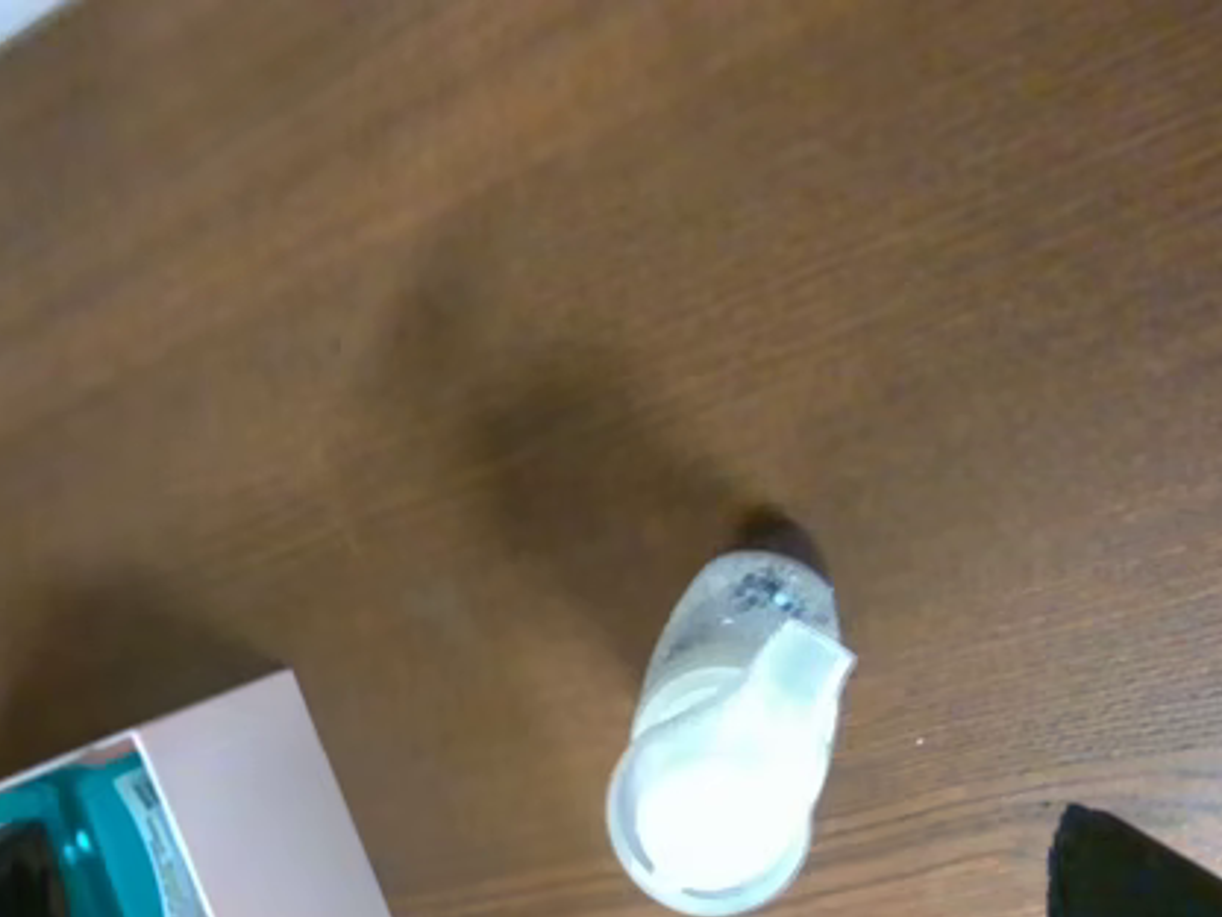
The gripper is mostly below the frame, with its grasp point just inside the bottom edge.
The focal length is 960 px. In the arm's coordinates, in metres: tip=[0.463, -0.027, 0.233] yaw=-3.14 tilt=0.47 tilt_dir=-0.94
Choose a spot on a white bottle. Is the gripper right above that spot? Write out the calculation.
White bottle: at (729, 771)
Spot straight below the gripper: (725, 593)
Offset right in the picture ≈ 0.015 m
Offset up in the picture ≈ -0.011 m
Picture right, in the arm's axes = (cos(yaw), sin(yaw)) = (cos(-3.14), sin(-3.14)) = (-1.000, -0.002)
Picture up, in the arm's axes = (-sin(yaw), cos(yaw)) = (0.002, -1.000)
Move = offset right × picture right + offset up × picture up = 0.015 × (-1.000, -0.002) + (-0.011) × (0.002, -1.000) = (-0.015, 0.011) m
New position = tip + move = (0.463, -0.027) + (-0.015, 0.011) = (0.448, -0.016) m
Length of the move = √((-0.015)² + 0.011²) = 0.019 m
Lined up (within 0.02 m)? 0.019 < 0.02, so yes
